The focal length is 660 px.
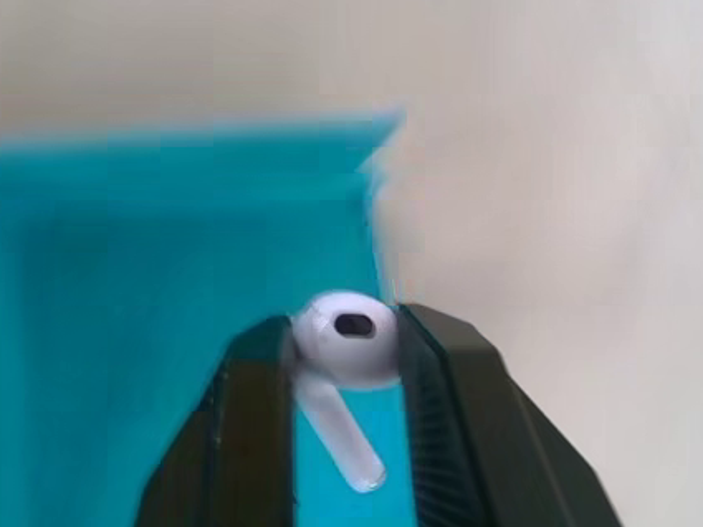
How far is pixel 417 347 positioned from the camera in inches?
3.34

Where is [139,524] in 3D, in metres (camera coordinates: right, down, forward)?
(-0.021, 0.026, 0.062)

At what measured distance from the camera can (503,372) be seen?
74 millimetres

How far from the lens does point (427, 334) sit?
0.08 meters

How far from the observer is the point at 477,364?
74 millimetres

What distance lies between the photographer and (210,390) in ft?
0.24

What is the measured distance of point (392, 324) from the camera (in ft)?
0.32

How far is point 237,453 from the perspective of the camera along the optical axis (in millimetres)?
64

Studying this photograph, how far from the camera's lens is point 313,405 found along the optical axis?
4.03 inches

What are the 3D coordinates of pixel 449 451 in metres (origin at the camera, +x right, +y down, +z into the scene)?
(0.010, 0.020, 0.069)

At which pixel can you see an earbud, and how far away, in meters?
(344, 356), 0.097 meters
